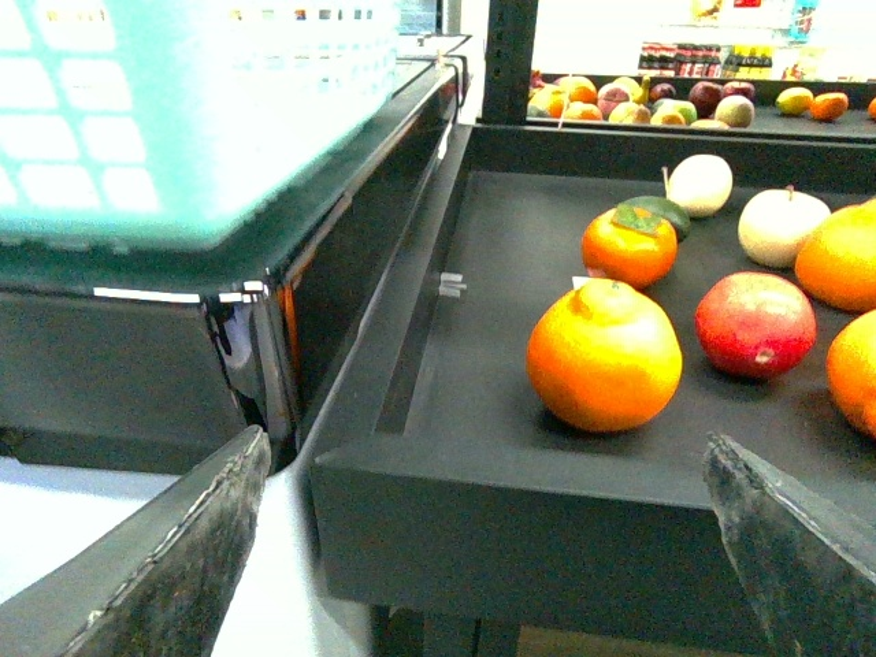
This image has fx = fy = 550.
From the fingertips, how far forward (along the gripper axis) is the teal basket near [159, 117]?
85 mm.
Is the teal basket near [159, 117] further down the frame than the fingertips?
No.
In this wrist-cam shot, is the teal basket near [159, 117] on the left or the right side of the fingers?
I'd say left.
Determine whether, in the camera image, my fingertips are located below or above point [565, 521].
The fingertips appear above point [565, 521] in the camera image.
